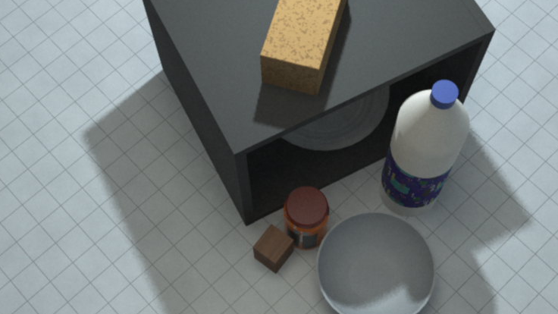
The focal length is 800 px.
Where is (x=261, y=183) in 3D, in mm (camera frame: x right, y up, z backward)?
(-26, -40, -1195)

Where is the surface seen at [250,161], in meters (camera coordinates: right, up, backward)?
(-0.043, -0.006, -1.210)

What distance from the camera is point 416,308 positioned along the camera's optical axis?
1084mm

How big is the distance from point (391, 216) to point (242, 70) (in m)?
0.31

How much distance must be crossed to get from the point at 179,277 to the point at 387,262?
0.30 meters

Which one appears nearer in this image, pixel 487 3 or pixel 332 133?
pixel 332 133

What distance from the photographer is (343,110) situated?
1.24m

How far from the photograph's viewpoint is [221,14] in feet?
3.33

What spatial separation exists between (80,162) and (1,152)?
4.98 inches

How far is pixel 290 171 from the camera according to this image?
120.2 centimetres

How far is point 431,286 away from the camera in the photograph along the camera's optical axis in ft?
3.57

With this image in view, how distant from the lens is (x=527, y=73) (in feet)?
4.20

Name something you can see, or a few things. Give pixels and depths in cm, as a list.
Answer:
- bottle (423, 149): 97.3 cm
- jar (306, 217): 107.3 cm
- bowl (375, 268): 115.3 cm
- block (273, 249): 111.3 cm

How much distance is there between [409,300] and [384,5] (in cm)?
40.5

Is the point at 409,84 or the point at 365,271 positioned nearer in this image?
the point at 365,271

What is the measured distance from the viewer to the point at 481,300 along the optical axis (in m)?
1.14

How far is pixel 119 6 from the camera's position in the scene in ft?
4.39
